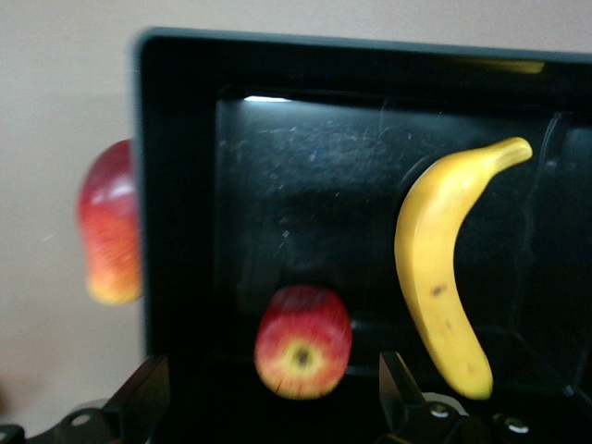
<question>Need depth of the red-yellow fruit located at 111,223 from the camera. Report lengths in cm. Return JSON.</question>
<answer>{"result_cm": 22.1}</answer>
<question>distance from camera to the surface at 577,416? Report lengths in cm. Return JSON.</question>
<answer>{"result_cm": 26.8}</answer>
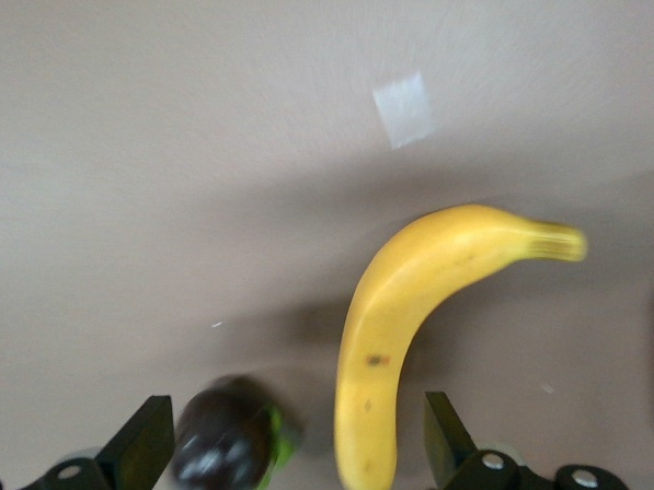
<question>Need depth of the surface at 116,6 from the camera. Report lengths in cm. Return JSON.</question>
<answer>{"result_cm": 21.8}</answer>
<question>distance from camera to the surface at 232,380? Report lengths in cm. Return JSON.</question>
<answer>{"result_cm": 26.9}</answer>
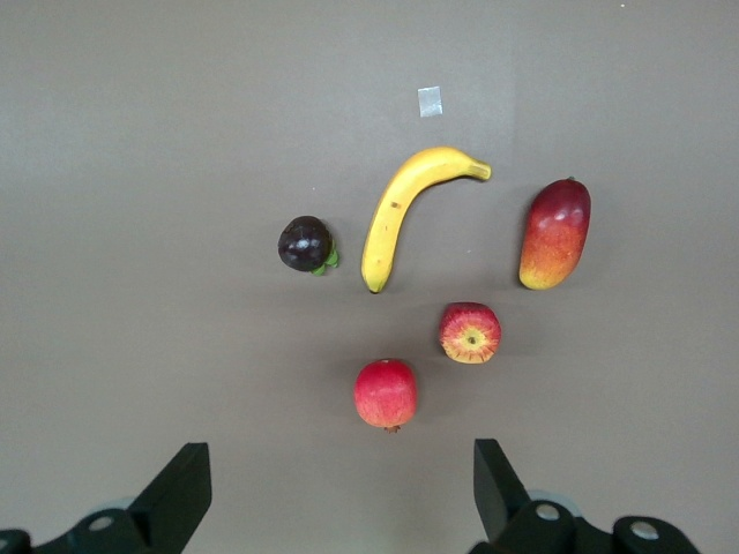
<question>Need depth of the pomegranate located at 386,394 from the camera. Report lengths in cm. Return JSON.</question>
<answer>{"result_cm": 49.9}</answer>
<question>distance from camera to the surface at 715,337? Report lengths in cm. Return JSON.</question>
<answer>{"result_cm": 51.5}</answer>
